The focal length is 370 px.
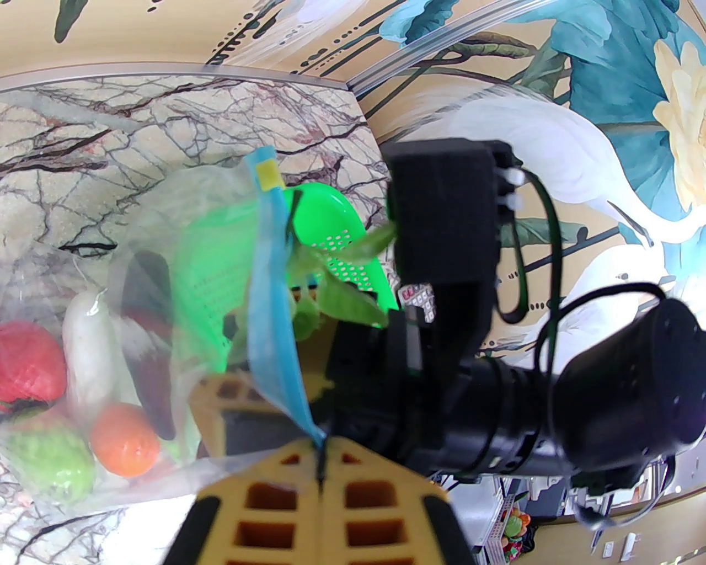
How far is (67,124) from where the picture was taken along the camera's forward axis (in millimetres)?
298

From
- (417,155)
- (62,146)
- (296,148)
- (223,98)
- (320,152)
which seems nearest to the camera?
(417,155)

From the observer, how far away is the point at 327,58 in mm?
625

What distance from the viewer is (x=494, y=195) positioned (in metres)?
0.094

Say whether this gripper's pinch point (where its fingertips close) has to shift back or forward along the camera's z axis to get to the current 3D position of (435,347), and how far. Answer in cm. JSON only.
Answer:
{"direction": "forward", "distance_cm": 4.6}

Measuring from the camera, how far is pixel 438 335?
0.445ft

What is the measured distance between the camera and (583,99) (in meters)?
0.516

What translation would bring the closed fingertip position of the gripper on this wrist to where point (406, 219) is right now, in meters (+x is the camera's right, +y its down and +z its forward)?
(0.029, -0.060, 0.010)

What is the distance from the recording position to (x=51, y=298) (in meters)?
0.263

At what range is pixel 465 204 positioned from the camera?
9.6 centimetres

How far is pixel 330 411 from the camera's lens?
0.364 feet

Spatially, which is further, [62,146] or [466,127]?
[466,127]

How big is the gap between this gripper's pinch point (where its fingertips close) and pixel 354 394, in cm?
3.1

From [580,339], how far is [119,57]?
1003mm

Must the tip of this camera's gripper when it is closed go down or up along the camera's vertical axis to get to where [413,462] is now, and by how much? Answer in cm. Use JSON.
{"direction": "down", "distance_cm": 1.8}

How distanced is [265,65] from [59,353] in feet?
1.841

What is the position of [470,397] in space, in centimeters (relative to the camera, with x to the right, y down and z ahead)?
(6.1, 5.2, 13.5)

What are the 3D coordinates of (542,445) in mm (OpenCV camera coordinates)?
(100, 79, 128)

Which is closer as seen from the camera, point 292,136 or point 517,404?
point 517,404

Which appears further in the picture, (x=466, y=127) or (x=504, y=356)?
(x=504, y=356)

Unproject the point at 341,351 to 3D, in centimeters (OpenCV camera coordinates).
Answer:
(0.9, 3.5, 16.1)

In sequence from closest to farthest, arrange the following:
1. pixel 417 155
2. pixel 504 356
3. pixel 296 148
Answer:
1. pixel 417 155
2. pixel 296 148
3. pixel 504 356

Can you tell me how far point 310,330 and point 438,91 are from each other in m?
0.726

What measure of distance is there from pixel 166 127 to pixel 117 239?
0.159m

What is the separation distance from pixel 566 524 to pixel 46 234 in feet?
13.203

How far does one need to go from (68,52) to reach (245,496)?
18.55 inches

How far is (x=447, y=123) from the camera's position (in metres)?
0.716
